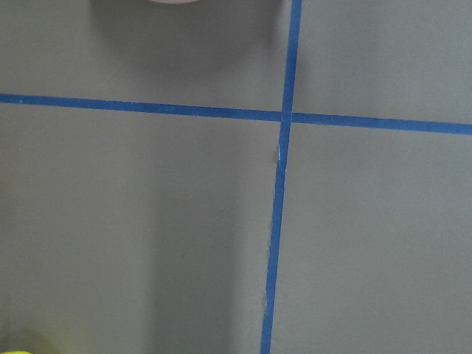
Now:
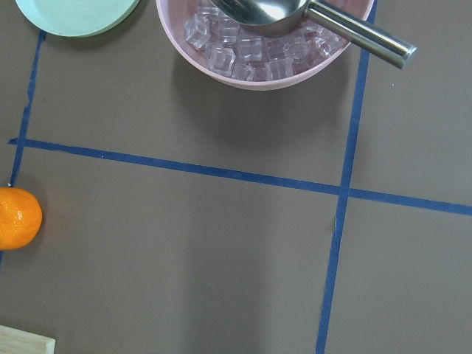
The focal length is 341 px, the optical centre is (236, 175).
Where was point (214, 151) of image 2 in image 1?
[143, 85]
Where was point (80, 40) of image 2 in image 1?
out of view
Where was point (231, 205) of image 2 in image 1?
[166, 143]
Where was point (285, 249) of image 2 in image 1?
[227, 185]
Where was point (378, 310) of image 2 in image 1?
[329, 240]
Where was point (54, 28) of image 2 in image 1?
out of view
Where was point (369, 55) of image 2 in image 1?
out of view
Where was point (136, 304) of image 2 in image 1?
[72, 259]
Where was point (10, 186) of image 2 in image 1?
out of view
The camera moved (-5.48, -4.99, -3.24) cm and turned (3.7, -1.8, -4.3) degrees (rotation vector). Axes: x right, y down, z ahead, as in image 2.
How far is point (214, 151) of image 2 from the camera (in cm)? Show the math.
Same point in image 1: (143, 85)
Lens distortion: small
Corrected for the turn = (143, 85) rotated by (-3.7, 1.8, 4.3) degrees = (162, 103)
Shift in x = 162 − 214 = -52 px
Pixels from centre = 162 − 236 = -74 px
Depth = (focal length × move right − pixels from centre × move ahead) / shift = (341 × (-5.48) − (-74) × (-3.24)) / (-52) = (-1868.68 − 239.76) / (-52) = -2108.44 / (-52) = 40.5 cm
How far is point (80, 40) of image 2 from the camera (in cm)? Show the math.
Same point in image 1: out of view, so can't triangulate
Estimated depth ≈ 43.1 cm
